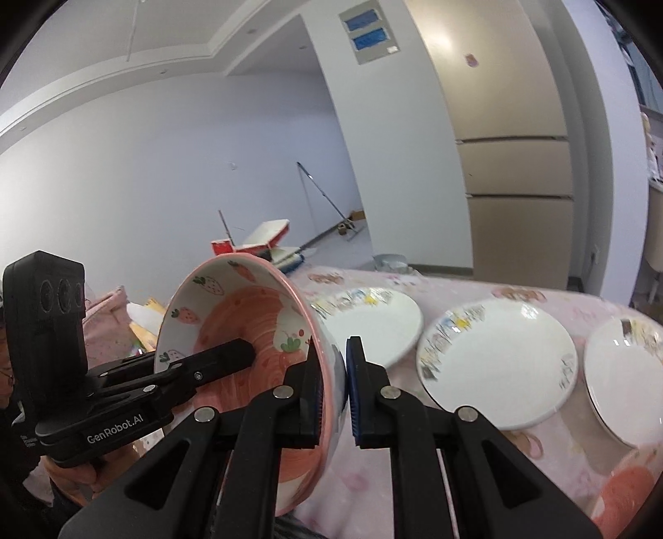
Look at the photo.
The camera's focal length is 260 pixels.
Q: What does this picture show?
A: A wide-angle view of a gripper holding a strawberry-patterned bowl beside a table with white plates on it.
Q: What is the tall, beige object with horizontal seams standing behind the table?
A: It looks like a refrigerator.
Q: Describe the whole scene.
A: A black gripper holds a pink and white bowl with strawberry designs over a table covered in a pink patterned cloth. Three white plates with decorated rims are set out on the table, and part of another pink bowl shows at the lower right. Behind the table are pale walls, a tall beige fridge and a long pole leaning against the wall.
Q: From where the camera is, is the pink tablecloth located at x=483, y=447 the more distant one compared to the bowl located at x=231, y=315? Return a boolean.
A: False
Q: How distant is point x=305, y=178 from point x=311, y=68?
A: 1.71 m.
